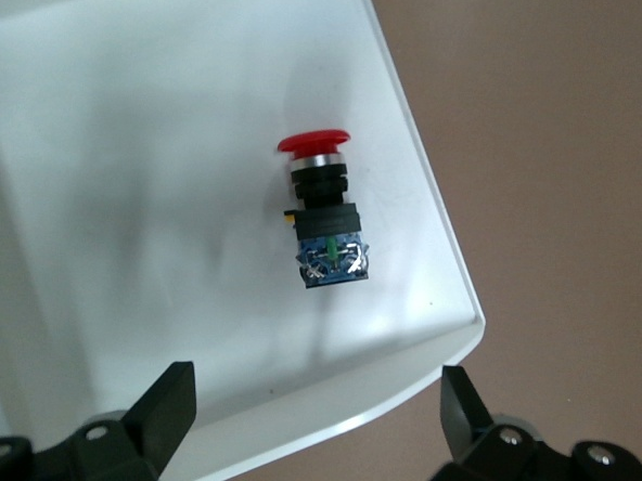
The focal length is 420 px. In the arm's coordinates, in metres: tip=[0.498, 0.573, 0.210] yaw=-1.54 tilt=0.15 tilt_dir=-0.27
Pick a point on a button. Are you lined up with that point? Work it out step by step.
Button: pixel (322, 216)
Going straight down, the gripper lands at: (324, 327)
Gap right in the picture ≈ 0.000 m
Gap up in the picture ≈ 0.065 m
Picture right, in the arm's axes = (cos(yaw), sin(yaw)) = (cos(-1.54), sin(-1.54)) = (0.031, -1.000)
Picture up, in the arm's axes = (-sin(yaw), cos(yaw)) = (1.000, 0.031)
Move = gap right × picture right + gap up × picture up = 0.000 × (0.031, -1.000) + 0.065 × (1.000, 0.031) = (0.065, 0.002) m
Goal = tip + move = (0.498, 0.573) + (0.065, 0.002) = (0.563, 0.575) m
Distance to move = √(0.065² + 0.002²) = 0.065 m
Lined up (within 0.02 m)? 0.065 ≥ 0.02, so no
